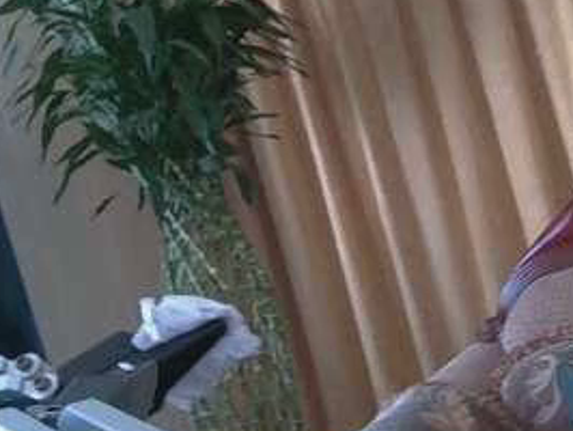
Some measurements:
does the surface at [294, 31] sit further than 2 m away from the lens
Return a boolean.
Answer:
true
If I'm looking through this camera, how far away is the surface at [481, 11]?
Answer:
2.28 m
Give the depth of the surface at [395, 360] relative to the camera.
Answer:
2.69 m
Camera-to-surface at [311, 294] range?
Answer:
2.84 m
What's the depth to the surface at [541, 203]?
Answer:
2.29 m
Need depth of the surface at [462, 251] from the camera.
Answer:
2.50 m
